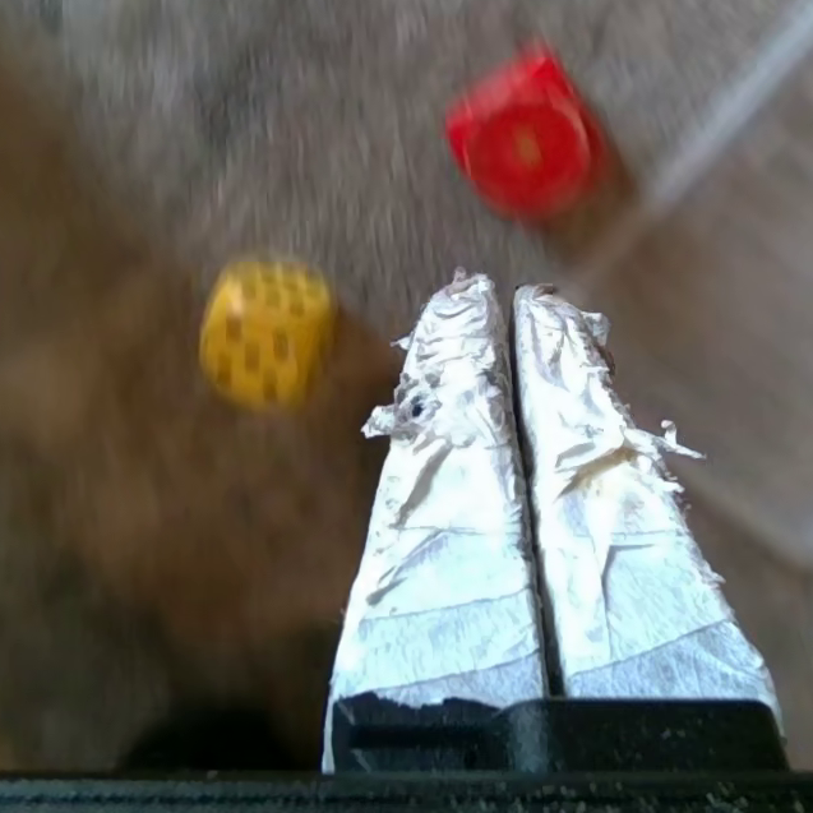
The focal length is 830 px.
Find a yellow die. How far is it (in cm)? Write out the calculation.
Position in the image: (267, 329)
Edge pixels: (256, 410), (281, 261)
Apparent size = √((281 − 256)² + (410 − 261)²) = 151 px
True size ≈ 7.1 cm
Depth = focal length × true size ÷ apparent size = 830 × 7.1 ÷ 151 = 39.0 cm
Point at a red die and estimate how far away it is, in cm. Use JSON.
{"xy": [523, 135], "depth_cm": 30.5}
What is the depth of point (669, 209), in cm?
35.0
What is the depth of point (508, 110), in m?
0.303
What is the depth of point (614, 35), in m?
0.330
